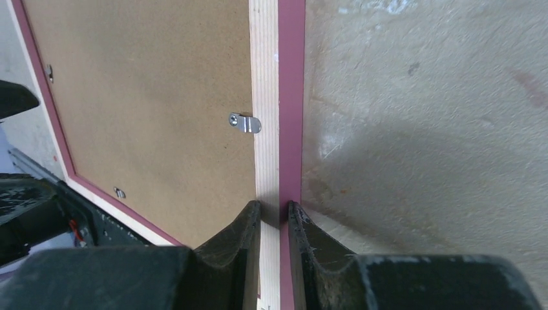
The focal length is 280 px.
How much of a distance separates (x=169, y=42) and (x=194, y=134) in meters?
0.061

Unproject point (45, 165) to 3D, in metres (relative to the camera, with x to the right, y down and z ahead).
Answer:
(-0.405, 0.012, 0.479)

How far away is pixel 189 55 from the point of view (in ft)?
0.562

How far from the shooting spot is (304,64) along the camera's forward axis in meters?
0.131

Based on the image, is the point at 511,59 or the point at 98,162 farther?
the point at 98,162

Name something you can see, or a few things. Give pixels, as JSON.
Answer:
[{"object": "small silver metal turn clip", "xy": [245, 123]}]

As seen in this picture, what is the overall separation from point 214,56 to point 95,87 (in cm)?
17.4

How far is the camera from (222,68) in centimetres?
15.8

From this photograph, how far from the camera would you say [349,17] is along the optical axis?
11.2cm

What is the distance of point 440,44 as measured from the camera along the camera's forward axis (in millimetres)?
97

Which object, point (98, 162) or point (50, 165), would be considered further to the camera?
point (50, 165)

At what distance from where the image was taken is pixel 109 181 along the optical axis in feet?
1.030

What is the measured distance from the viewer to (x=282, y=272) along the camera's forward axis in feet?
0.538

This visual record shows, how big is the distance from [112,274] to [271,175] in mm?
110

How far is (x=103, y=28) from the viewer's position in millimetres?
223

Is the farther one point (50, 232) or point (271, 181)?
point (50, 232)

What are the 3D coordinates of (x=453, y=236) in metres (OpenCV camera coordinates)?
(0.072, 0.032, 0.115)

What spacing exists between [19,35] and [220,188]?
1.132ft
